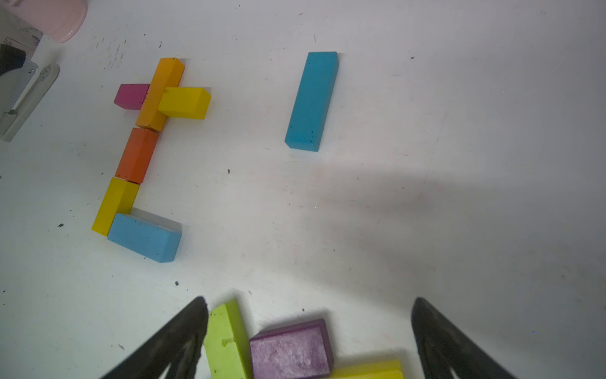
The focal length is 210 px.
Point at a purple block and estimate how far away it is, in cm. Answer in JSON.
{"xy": [290, 349], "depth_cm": 15.2}
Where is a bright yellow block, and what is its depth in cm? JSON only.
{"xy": [184, 102], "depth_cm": 24.4}
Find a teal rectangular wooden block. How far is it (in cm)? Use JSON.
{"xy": [311, 102], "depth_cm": 19.3}
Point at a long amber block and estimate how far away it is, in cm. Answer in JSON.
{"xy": [160, 94], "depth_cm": 26.0}
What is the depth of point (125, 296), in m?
0.22
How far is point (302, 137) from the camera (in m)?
0.19
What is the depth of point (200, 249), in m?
0.21
